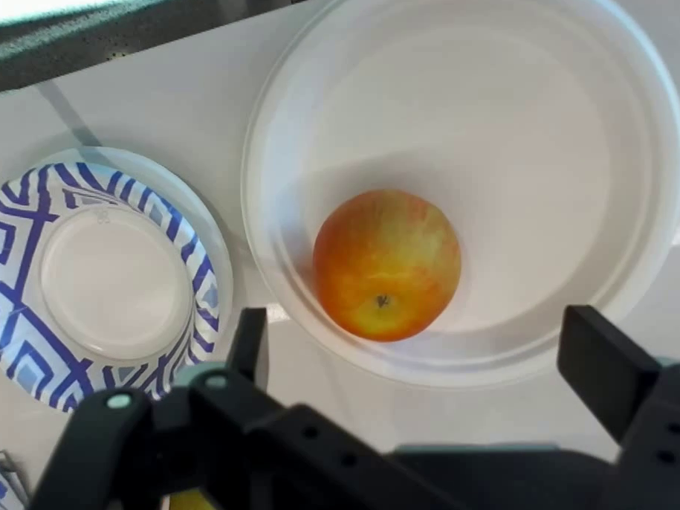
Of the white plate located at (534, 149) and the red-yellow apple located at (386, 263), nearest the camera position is the red-yellow apple.
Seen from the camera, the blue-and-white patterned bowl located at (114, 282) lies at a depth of 333 millimetres.
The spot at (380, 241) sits 254 millimetres from the camera.
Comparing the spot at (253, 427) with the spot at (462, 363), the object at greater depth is the spot at (462, 363).
